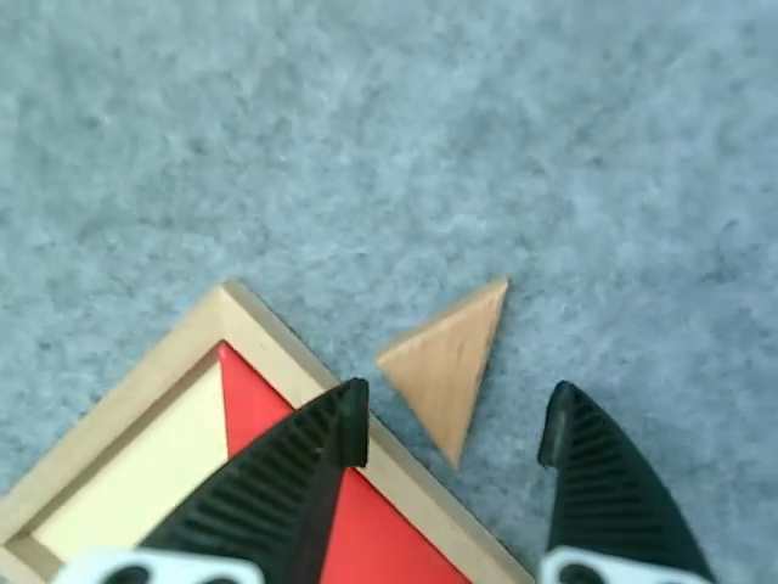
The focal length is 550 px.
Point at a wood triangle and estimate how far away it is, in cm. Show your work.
Pixel: (449, 358)
Edges: (388, 346), (483, 373)
Span in the image = sqrt((483 - 388)^2 + (373 - 346)^2) = 99 px
Real span: about 2.2 cm
Distance = focal length * real span / span in the image = 550 * 2.2 / 99 = 12.2 cm
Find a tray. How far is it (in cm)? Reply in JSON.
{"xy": [123, 413], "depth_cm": 14.1}
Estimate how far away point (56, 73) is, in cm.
12.5
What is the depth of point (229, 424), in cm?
13.6
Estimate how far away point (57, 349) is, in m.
0.15
